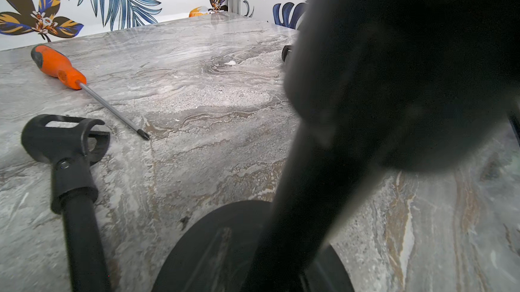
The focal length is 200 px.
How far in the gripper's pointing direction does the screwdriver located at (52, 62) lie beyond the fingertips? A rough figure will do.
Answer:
8 inches
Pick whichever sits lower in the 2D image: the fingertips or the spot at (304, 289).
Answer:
the spot at (304, 289)
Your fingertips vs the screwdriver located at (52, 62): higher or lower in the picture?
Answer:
lower
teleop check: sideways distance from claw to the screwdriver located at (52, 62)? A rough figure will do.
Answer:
left: 11 inches
